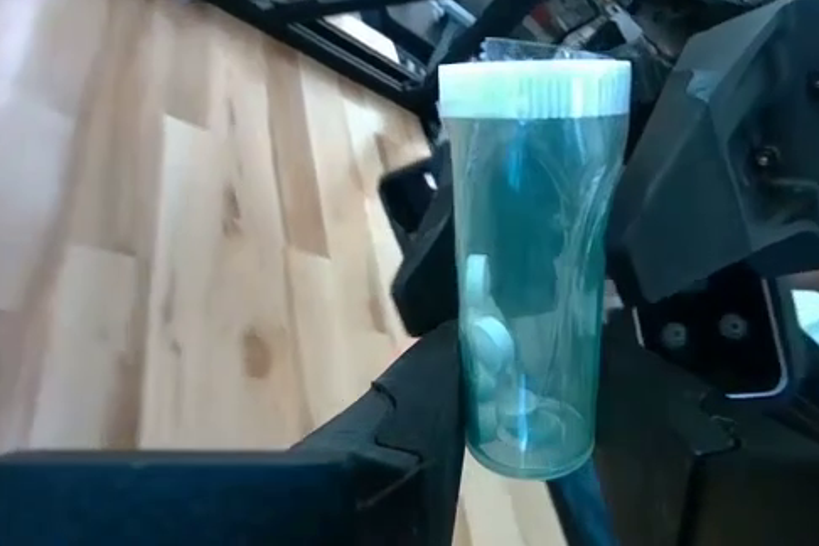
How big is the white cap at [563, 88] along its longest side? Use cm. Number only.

2.7

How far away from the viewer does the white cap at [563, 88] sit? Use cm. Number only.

7.5

